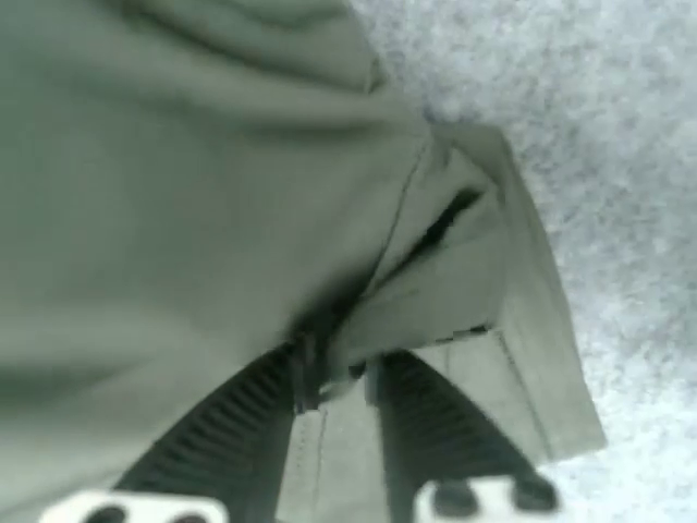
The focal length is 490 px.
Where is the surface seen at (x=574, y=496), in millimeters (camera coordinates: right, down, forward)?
(81, 83, 175)

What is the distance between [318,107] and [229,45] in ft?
0.075

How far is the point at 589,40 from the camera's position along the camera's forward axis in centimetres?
11.6

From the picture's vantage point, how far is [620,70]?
11.9cm

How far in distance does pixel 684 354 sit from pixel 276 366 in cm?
12.8

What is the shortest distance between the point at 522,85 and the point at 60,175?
0.112 meters

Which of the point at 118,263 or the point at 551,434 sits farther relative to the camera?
the point at 551,434

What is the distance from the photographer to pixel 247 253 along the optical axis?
124 millimetres

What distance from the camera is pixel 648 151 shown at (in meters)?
0.128

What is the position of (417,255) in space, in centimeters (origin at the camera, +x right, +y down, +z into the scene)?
(1.8, -0.2, 12.4)

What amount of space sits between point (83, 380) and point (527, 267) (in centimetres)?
12.4

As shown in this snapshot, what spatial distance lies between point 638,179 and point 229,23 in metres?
0.109

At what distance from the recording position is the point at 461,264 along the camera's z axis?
0.124 m

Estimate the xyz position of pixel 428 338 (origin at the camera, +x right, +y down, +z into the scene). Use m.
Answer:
(0.021, 0.020, 0.128)

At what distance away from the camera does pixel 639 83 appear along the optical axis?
121 mm

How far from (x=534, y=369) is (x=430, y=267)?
0.047m

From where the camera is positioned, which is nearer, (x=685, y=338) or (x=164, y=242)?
(x=164, y=242)

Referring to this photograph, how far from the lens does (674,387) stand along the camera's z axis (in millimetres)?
158

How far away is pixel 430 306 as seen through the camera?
0.413 feet

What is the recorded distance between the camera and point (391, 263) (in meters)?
0.126
